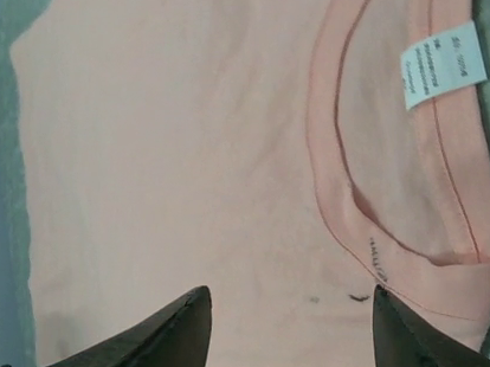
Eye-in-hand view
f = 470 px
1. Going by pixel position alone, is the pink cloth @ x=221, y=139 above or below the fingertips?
In the picture, the pink cloth @ x=221, y=139 is above the fingertips.
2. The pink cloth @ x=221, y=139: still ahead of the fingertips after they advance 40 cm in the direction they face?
No.
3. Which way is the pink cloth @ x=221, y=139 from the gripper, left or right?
The answer is left.
